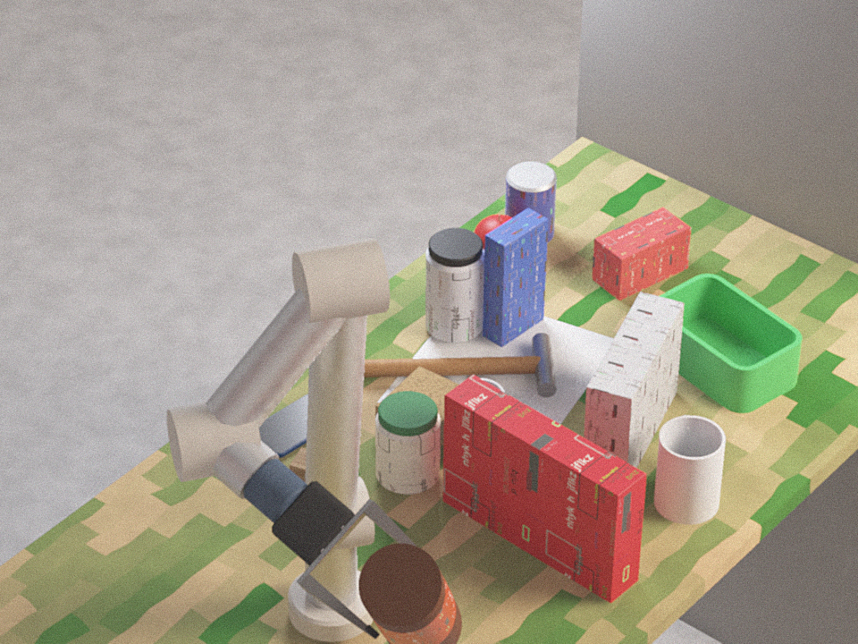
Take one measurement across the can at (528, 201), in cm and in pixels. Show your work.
True size ≈ 7.2 cm
Endpoints: (506, 201), (555, 203)
Apparent size = √((555 − 506)² + (203 − 201)²) = 49 px
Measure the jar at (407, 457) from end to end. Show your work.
True size ≈ 13.7 cm
Endpoints: (407, 391), (407, 494)
Apparent size = 494 − 391 = 103 px
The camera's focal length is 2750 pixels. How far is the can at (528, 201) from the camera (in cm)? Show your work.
Distance = focal length × true size / apparent size = 2750 × 7.2 / 49 = 404.1 cm
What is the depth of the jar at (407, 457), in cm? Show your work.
Distance = focal length × true size / apparent size = 2750 × 13.7 / 103 = 365.8 cm
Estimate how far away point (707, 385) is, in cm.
380.3
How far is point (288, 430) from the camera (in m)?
3.74
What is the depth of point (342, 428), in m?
3.20
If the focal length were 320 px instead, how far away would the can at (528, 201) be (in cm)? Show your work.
Distance = focal length × true size / apparent size = 320 × 7.2 / 49 = 47.0 cm
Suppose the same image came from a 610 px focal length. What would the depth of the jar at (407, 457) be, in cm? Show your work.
Distance = focal length × true size / apparent size = 610 × 13.7 / 103 = 81.1 cm
